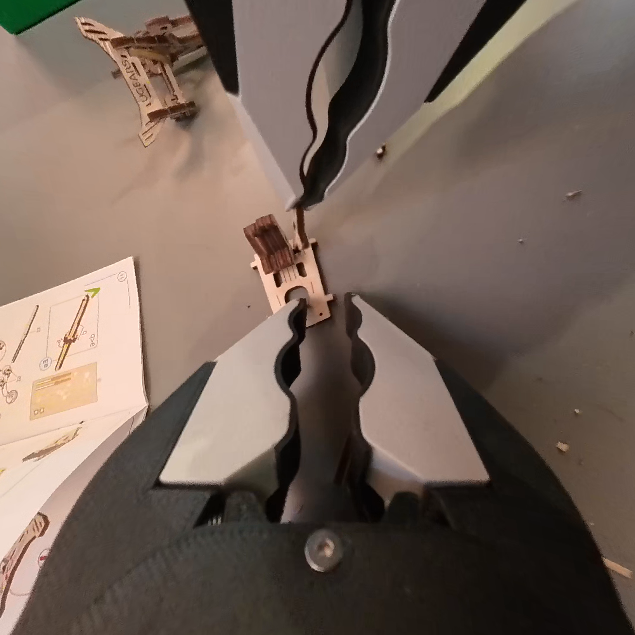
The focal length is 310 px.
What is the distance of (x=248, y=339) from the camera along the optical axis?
10.4cm

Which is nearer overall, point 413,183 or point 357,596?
point 357,596

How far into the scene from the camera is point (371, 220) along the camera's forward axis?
6.46 inches

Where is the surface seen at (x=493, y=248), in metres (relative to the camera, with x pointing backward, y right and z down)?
(-0.145, 0.083, -0.032)

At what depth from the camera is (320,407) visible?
0.471 feet

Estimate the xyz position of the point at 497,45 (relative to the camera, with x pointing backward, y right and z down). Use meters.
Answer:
(-0.174, 0.098, -0.147)

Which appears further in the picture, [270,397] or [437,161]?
[437,161]

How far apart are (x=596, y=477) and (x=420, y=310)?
0.092 metres

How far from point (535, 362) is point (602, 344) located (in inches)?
1.04

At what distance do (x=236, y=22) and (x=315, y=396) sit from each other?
0.127 meters

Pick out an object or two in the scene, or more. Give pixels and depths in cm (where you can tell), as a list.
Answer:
- open instruction sheet [35, 383]: 18.0 cm
- grey table [518, 281]: 13.8 cm
- dark brown layered block [270, 248]: 15.0 cm
- partly built wooden model [151, 76]
- pale wooden plate [309, 281]: 16.0 cm

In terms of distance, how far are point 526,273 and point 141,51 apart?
23.4 cm

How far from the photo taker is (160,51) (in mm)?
194

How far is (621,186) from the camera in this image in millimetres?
139

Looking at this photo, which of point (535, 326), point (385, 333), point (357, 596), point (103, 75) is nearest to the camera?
point (357, 596)

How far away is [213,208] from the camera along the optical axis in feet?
0.623

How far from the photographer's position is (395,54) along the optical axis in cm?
8.5

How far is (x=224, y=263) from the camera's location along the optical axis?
0.584ft
